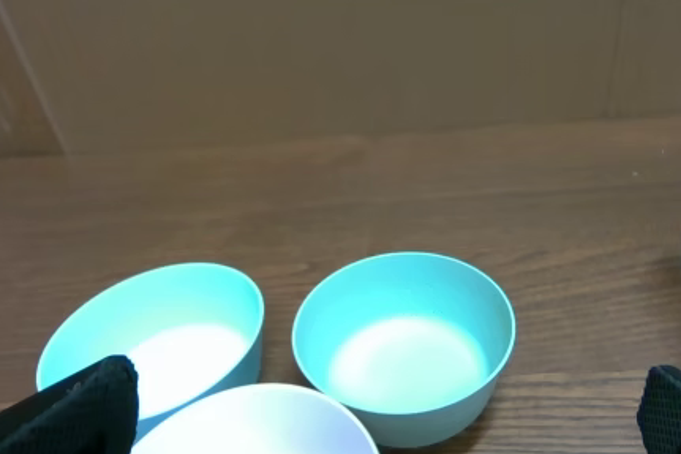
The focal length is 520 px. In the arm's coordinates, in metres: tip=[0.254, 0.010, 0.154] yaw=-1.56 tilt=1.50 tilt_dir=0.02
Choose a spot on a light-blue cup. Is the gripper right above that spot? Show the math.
Light-blue cup: at (403, 325)
Going straight down, the gripper lands: below the image
Offset right in the image ~ -0.004 m
Offset up in the image ~ 0.180 m
Image right, in the arm's axes = (cos(yaw), sin(yaw)) = (cos(-1.56), sin(-1.56)) = (0.011, -1.000)
Image up, in the arm's axes = (-sin(yaw), cos(yaw)) = (1.000, 0.011)
Move = offset right * image right + offset up * image up = -0.004 * (0.011, -1.000) + 0.180 * (1.000, 0.011) = (0.180, 0.006) m
New position = tip + move = (0.254, 0.010) + (0.180, 0.006) = (0.434, 0.016) m
Distance to move = sqrt(0.180**2 + 0.006**2) = 0.180 m
Lined up (within 0.02 m)? 0.180 >= 0.02, so no
